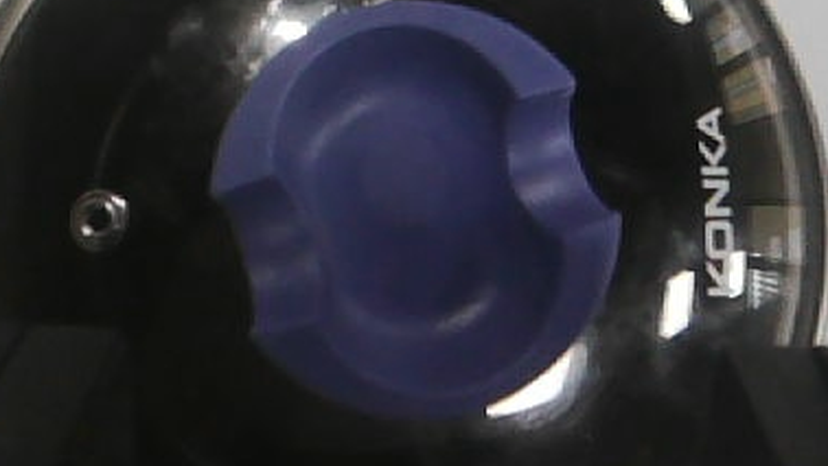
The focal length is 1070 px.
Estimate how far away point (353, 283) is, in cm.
15.8
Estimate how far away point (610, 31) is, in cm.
20.8
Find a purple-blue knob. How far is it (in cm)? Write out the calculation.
Pixel: (423, 230)
Opposite edges: (359, 9), (475, 413)
Size in the image = sqrt((475 - 359)**2 + (413 - 9)**2) = 420 px
Physical size ~ 6.2 cm
Distance = focal length * physical size / size in the image = 1070 * 6.2 / 420 = 15.8 cm
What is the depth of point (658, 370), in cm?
20.1
